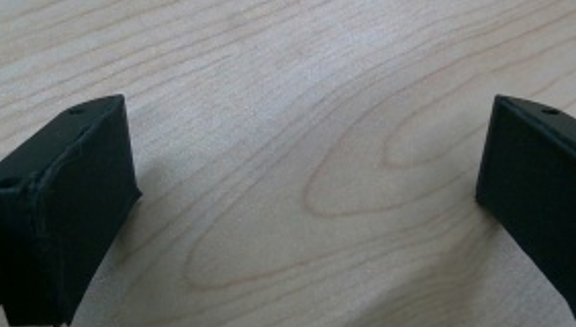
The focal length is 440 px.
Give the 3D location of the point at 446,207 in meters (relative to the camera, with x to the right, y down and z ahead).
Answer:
(0.036, 0.010, 0.102)

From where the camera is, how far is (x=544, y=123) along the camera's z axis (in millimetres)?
78

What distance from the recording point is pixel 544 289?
9.6 cm

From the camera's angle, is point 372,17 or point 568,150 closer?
point 568,150

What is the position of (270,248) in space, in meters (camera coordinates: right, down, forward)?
(-0.004, 0.018, 0.098)

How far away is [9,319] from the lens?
2.59 inches

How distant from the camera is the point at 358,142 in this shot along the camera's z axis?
0.351ft

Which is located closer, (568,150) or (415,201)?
(568,150)

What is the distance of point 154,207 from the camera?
0.327 ft

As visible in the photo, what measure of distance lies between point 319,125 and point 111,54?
0.057 meters

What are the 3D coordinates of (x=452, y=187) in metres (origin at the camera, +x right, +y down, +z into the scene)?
(0.038, 0.005, 0.104)

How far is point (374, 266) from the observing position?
3.82 inches

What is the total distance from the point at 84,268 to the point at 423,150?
77mm

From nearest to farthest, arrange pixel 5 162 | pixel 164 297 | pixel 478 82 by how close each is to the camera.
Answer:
pixel 5 162, pixel 164 297, pixel 478 82

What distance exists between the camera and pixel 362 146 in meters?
0.107

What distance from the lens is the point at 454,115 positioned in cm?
11.0

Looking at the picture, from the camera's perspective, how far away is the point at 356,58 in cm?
11.5

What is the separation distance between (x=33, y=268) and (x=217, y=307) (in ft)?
0.128

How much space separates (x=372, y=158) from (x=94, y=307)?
6.9 cm

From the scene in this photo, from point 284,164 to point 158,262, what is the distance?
0.035m

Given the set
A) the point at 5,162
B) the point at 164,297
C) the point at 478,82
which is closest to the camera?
the point at 5,162

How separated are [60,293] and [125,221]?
31mm
